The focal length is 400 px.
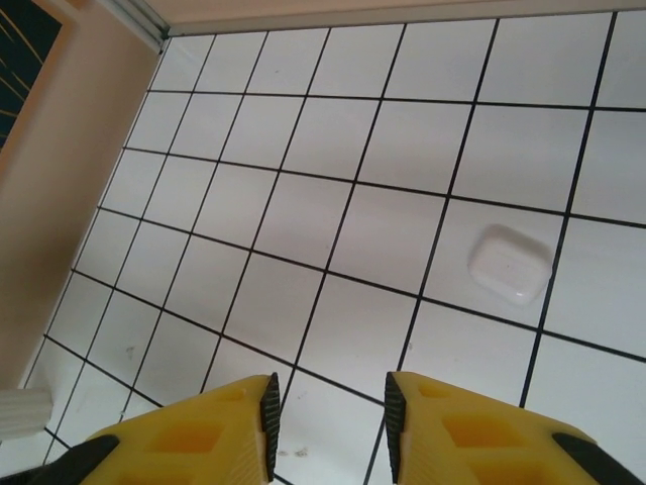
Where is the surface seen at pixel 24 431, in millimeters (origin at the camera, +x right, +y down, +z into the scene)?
(-380, 236, 503)

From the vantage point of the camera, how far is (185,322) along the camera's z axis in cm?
47.1

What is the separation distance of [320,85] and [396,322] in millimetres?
298

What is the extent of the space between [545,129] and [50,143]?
65.6cm

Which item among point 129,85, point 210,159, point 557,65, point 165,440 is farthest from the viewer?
point 129,85

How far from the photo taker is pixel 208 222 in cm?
49.9

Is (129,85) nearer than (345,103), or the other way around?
(345,103)

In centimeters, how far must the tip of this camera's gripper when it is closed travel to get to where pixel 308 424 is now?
31.3

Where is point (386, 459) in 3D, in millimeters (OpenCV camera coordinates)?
(54, 182, 339)

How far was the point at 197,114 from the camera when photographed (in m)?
0.564

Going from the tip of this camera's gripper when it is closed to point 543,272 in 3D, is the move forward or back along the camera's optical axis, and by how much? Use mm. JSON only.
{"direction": "forward", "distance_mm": 221}

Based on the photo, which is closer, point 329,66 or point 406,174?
point 406,174

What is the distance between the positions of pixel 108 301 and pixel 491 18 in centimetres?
57.6

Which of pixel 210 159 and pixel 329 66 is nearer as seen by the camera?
pixel 329 66

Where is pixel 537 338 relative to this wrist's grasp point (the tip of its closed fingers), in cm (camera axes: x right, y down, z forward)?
(17.0, 3.9, 22.3)

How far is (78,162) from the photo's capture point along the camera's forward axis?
628 millimetres

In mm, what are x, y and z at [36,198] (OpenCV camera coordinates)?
(-427, -72, 590)

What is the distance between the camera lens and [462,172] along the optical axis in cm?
37.9

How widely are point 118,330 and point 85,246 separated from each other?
16.2cm

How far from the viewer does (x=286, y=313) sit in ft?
1.371

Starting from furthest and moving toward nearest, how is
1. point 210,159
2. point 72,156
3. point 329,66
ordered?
1. point 72,156
2. point 210,159
3. point 329,66

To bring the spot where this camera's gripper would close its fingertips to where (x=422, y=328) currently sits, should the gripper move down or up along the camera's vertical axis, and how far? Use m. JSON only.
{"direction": "down", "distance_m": 0.039}

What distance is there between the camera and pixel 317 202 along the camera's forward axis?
0.439 meters

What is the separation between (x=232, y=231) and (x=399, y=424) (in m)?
0.423

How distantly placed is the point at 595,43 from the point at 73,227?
2.307ft

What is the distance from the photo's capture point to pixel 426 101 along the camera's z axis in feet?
1.363

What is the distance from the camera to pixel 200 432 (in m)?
0.069
